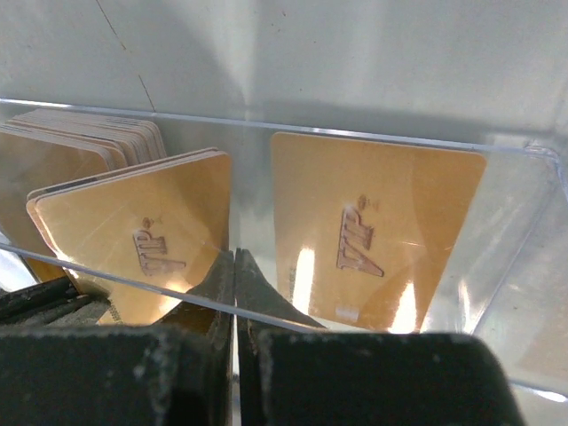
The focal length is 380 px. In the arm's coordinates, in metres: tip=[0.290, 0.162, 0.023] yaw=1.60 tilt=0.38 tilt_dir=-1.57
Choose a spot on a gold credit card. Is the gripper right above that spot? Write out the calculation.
Gold credit card: pixel (373, 197)
Spot straight below the gripper: (246, 236)
Offset right in the picture ~ 0.040 m
Offset up in the picture ~ 0.043 m
Picture right, in the arm's axes = (cos(yaw), sin(yaw)) = (cos(1.60), sin(1.60)) = (-0.029, 1.000)
Picture up, in the arm's axes = (-sin(yaw), cos(yaw)) = (-1.000, -0.029)
Move = offset right * picture right + offset up * picture up = 0.040 * (-0.029, 1.000) + 0.043 * (-1.000, -0.029) = (-0.044, 0.039) m
Target = tip + move = (0.290, 0.162) + (-0.044, 0.039) = (0.246, 0.201) m
Distance to move = sqrt((-0.044)**2 + 0.039**2) = 0.059 m
Lined up (within 0.02 m)? 0.059 >= 0.02, so no
